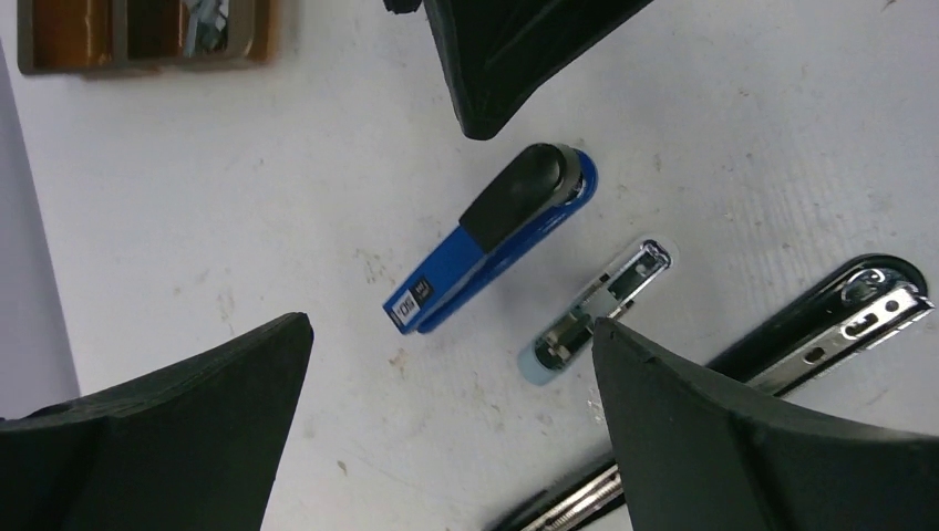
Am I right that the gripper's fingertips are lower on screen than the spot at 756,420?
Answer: no
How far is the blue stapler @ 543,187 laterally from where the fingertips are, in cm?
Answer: 4.1 to the right
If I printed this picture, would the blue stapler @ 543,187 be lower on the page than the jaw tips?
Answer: no
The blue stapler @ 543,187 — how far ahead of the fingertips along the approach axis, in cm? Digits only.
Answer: 9.7
